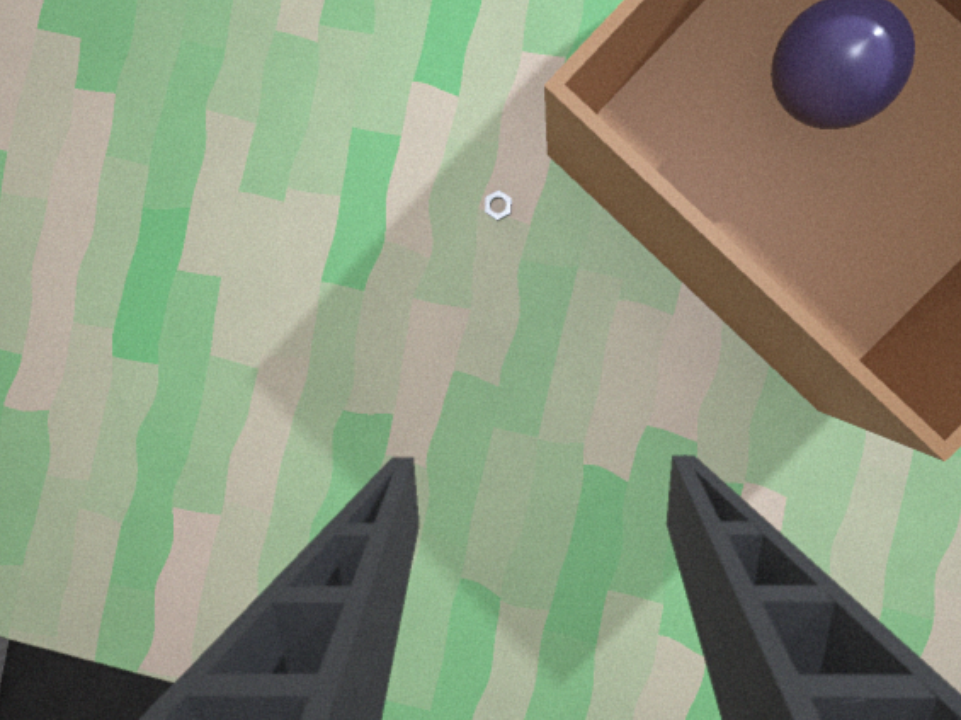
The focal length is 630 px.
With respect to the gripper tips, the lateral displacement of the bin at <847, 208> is 12 cm to the right.
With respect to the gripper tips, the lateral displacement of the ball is 9 cm to the right.
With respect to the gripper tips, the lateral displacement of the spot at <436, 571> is 4 cm to the left.
